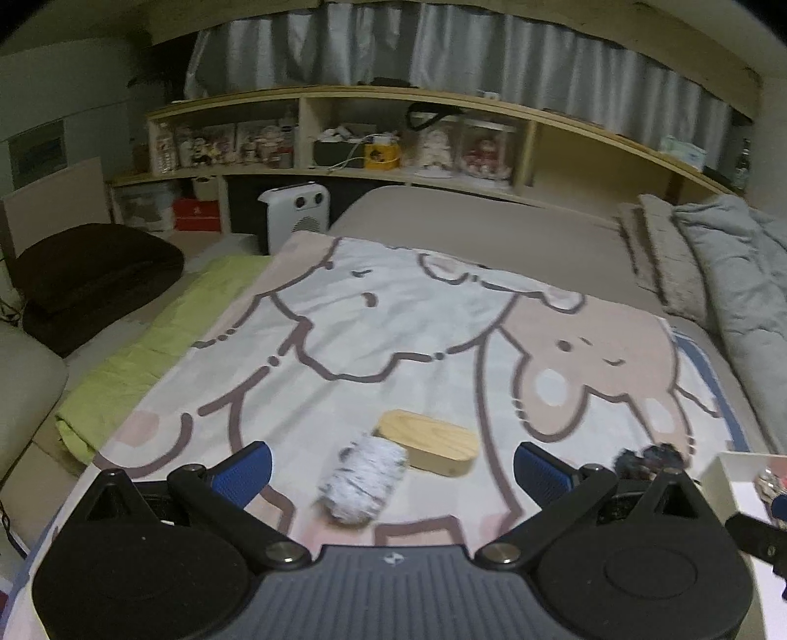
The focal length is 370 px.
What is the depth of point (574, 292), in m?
0.577
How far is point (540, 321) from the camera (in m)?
0.509
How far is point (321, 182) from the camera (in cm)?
108.8
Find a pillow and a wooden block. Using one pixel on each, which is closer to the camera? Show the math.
Pillow: pixel (679, 276), depth ≈ 64.8 cm
Wooden block: pixel (441, 447), depth ≈ 30.2 cm
Compare the depths: 30.2 < 64.8
Closer: wooden block
